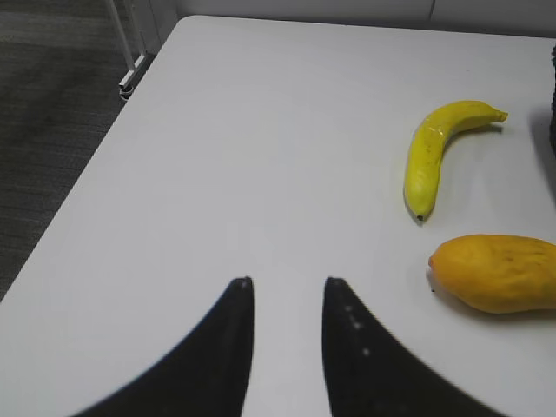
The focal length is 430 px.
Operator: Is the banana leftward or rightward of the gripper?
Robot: Confirmed: right.
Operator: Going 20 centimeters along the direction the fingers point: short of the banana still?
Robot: Yep.
